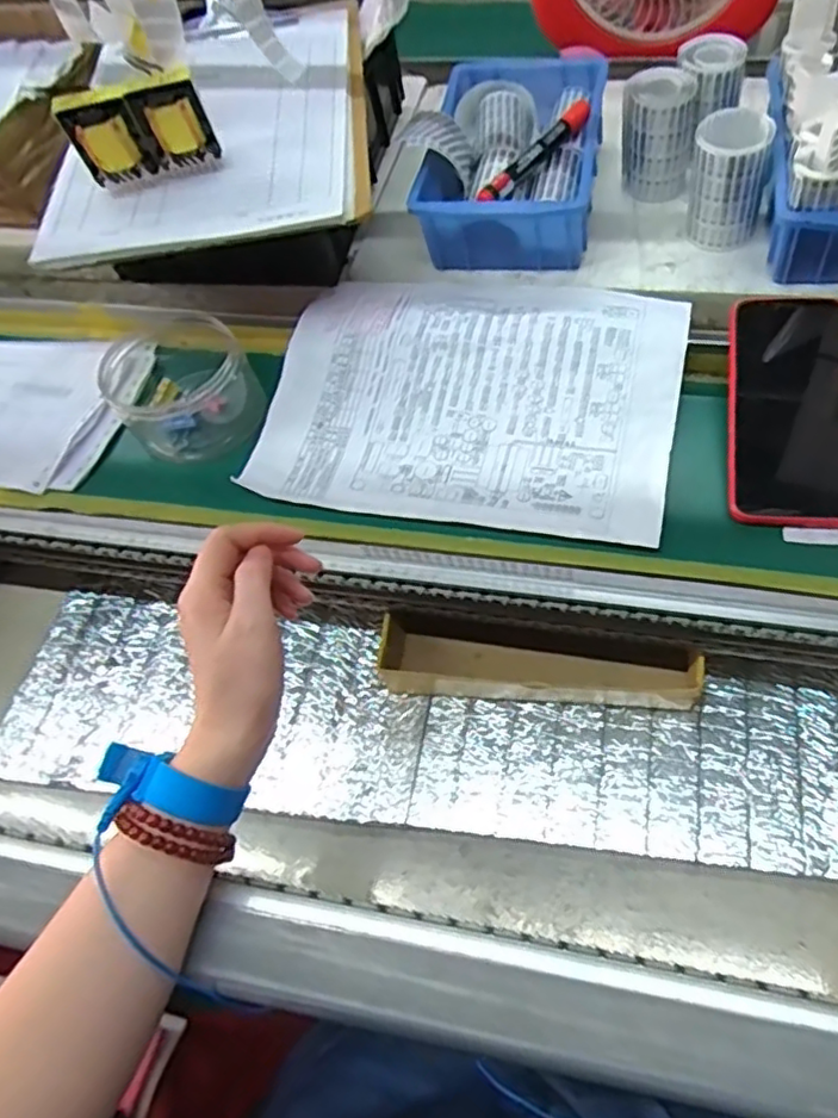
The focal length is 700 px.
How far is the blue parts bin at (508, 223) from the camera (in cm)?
55.7
